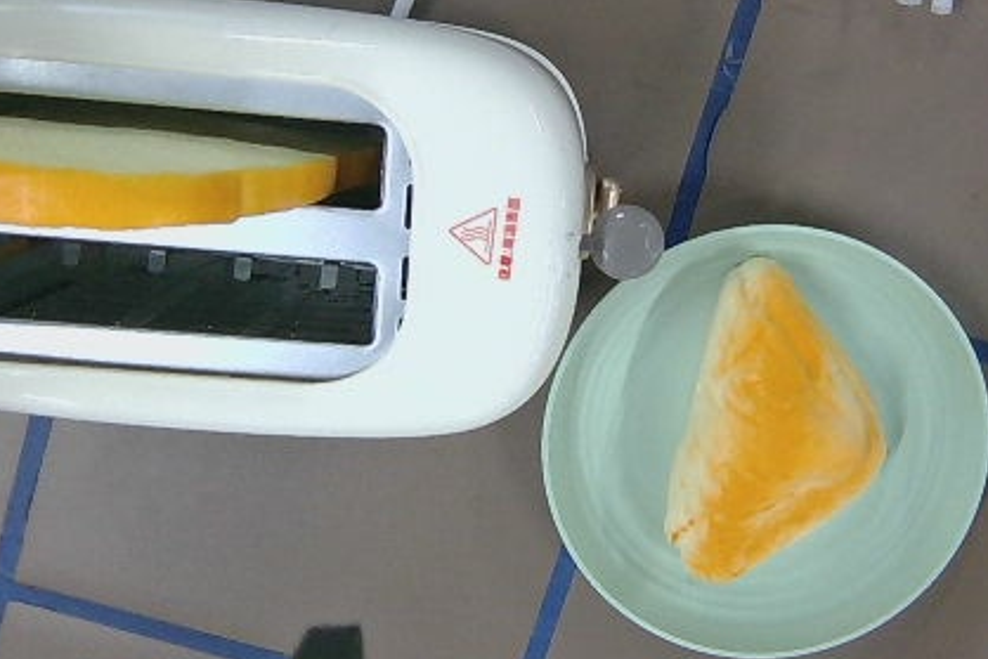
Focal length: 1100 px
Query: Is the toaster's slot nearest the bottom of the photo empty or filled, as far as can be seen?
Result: The part of that slot in view looks empty.
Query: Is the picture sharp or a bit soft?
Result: A bit soft
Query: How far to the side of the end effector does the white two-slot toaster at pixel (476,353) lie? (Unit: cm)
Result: 5 cm to the left
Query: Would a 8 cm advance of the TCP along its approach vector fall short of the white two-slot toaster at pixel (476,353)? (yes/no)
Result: yes
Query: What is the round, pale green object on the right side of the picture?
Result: A plate
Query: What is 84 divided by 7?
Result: 84 divided by 7 is 12.
